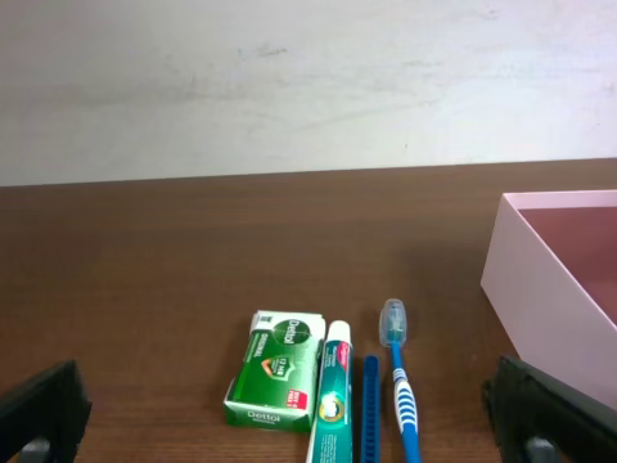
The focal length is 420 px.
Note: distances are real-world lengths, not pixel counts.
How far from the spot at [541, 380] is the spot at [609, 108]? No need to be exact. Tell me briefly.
roughly 0.66 metres
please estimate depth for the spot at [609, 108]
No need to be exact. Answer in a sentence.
The camera is 0.59 metres from the spot at [609, 108].
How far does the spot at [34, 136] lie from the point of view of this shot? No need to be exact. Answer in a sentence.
It's 0.60 metres away.
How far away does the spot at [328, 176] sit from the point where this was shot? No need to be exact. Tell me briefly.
0.62 metres, roughly.
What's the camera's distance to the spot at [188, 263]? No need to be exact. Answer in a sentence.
Its depth is about 0.44 metres.
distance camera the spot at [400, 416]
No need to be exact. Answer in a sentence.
The camera is 0.26 metres from the spot at [400, 416].
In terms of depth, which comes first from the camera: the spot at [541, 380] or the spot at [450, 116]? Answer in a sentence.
It looks like the spot at [541, 380] is nearer.
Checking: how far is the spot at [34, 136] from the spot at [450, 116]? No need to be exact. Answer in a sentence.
I get 0.61 metres.
